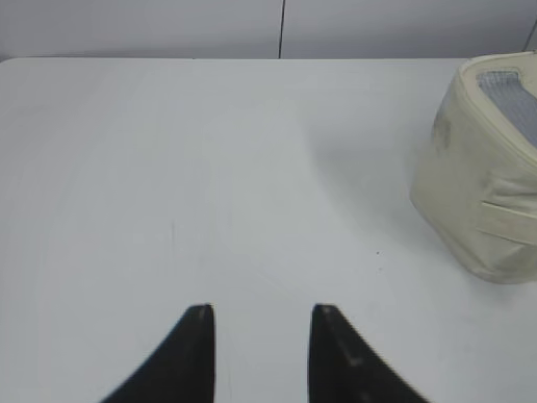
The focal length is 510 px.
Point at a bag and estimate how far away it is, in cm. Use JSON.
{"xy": [499, 180], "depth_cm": 35.6}
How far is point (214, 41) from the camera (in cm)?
66.0
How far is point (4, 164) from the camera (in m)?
0.515
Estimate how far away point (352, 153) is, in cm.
54.8
